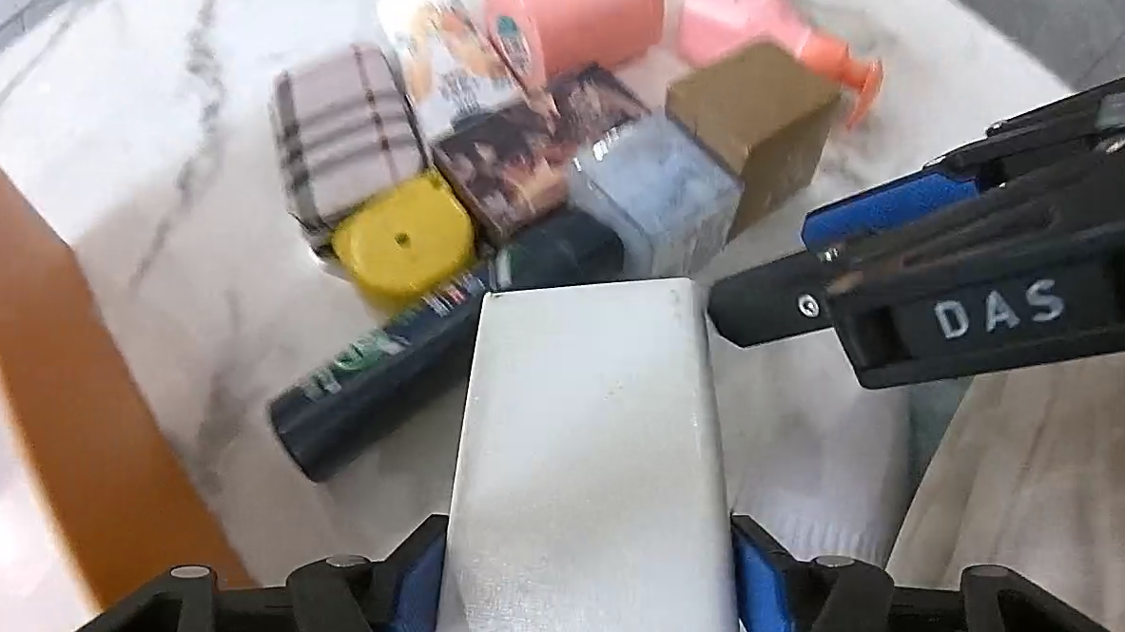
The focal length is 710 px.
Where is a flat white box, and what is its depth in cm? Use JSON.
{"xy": [593, 479], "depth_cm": 13.3}
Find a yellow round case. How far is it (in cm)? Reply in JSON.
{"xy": [403, 241], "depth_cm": 26.5}
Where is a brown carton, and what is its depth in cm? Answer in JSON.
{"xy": [765, 127], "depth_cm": 24.5}
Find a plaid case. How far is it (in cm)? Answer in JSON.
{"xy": [346, 137], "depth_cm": 28.8}
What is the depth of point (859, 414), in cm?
25.7
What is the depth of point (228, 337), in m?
0.27
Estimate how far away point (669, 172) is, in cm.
25.0
